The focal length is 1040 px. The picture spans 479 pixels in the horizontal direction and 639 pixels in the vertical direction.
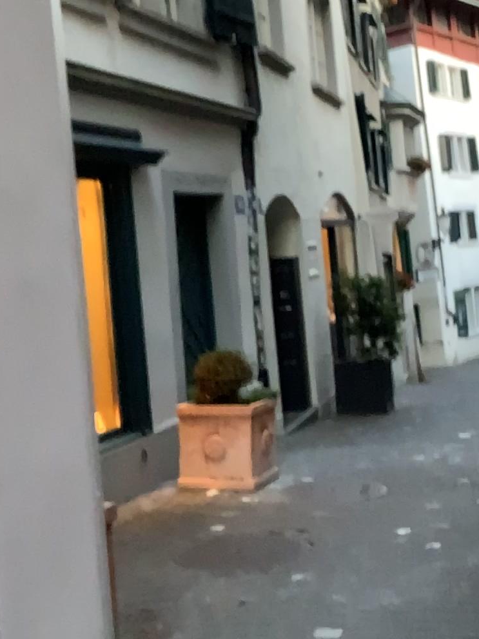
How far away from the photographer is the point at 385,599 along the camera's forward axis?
4228 millimetres

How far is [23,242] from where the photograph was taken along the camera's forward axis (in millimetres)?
2779

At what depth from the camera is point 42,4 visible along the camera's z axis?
301cm

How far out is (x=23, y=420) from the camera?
8.84 ft

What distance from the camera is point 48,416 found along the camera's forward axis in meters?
2.85

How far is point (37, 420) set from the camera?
278 centimetres

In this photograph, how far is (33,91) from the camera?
2.93 meters

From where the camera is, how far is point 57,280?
9.45ft
